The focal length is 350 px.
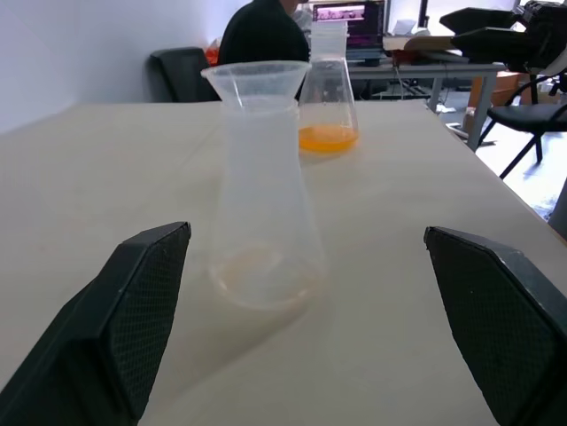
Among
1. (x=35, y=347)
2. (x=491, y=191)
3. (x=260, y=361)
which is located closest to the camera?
(x=35, y=347)

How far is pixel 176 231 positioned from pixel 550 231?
1.172ft

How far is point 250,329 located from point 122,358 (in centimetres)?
17.3

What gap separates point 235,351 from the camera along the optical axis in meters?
0.21

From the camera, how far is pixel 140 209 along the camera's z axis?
0.38m

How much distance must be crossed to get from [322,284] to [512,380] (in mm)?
195

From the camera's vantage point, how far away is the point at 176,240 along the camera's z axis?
0.09m

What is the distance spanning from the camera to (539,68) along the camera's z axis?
0.31m

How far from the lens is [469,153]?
496 millimetres

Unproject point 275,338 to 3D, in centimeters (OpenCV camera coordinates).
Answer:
(-0.5, 7.8, 22.1)

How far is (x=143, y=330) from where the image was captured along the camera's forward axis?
0.224ft

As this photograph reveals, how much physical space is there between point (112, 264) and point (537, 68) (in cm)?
38.7

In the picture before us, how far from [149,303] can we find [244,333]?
16.5 centimetres

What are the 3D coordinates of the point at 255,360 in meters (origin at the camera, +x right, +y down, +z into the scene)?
(-0.016, 0.086, 0.207)

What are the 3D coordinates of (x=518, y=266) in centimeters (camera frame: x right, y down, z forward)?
(4.6, 1.0, 6.7)

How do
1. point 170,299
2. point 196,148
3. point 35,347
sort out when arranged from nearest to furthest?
point 35,347 → point 170,299 → point 196,148

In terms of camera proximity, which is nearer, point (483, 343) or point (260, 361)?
point (483, 343)

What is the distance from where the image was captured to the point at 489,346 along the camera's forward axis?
7.2 centimetres

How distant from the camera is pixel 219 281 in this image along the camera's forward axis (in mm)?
262

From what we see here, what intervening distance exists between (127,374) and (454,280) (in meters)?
0.08

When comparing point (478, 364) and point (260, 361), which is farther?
point (260, 361)

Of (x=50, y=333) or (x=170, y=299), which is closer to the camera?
(x=50, y=333)

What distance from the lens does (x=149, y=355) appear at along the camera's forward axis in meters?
0.07
